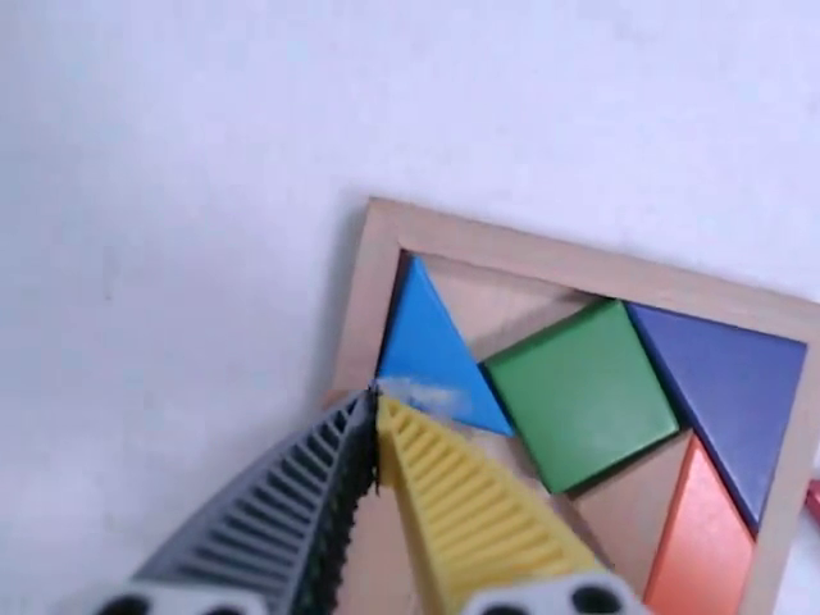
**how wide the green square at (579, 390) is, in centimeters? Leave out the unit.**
3

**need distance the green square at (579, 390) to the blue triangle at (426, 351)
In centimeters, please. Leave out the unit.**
4

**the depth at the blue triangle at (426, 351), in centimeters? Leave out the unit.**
13

